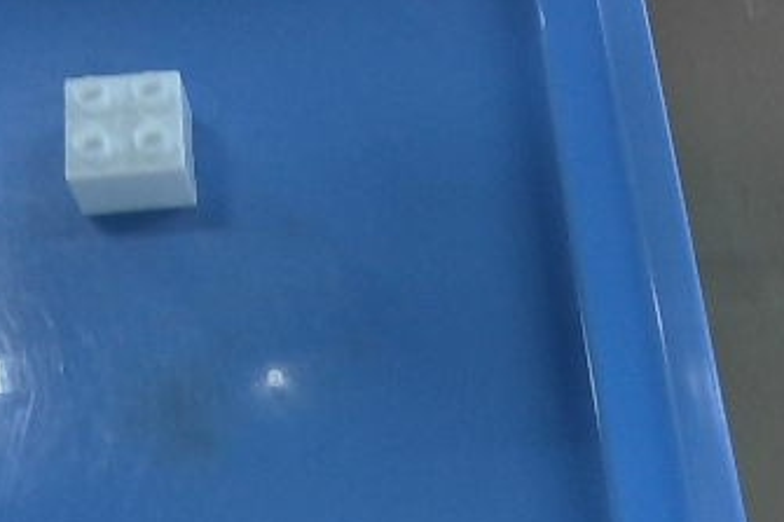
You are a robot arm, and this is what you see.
Given a maximum jaw aperture of 2 centimetres, is the white block located at [127, 122] too wide to be grasped between the jaws? Reply YES or NO.
YES.
with the blue tray located at [80, 513] as reference, is the white block located at [127, 122] up or down in the image
Up.
